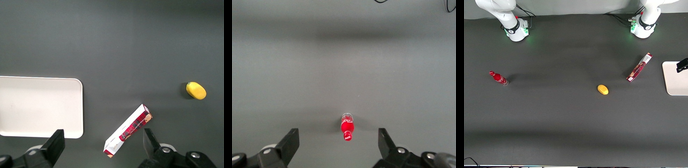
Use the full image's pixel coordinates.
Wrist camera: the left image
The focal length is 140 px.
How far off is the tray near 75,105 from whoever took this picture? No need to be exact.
about 56 cm
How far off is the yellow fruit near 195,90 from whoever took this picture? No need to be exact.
about 52 cm
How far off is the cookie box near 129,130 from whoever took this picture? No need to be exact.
about 51 cm
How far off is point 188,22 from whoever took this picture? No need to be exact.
about 51 cm
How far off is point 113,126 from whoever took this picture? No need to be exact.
about 58 cm
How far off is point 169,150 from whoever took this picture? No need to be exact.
about 10 cm
